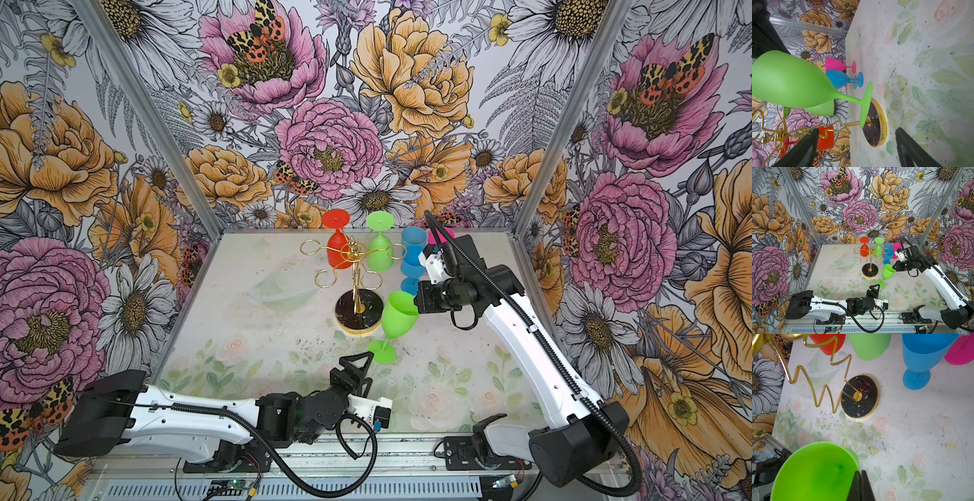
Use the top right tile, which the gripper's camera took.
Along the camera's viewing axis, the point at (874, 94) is 14.3 inches out.
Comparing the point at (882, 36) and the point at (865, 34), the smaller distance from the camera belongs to the point at (882, 36).
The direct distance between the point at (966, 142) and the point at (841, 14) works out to 31.0 inches.
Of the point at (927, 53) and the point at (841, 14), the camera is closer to the point at (927, 53).
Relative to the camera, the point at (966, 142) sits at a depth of 5.7 inches.
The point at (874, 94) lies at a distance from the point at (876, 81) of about 1.8 inches.
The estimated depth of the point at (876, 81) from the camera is 13.8 inches.
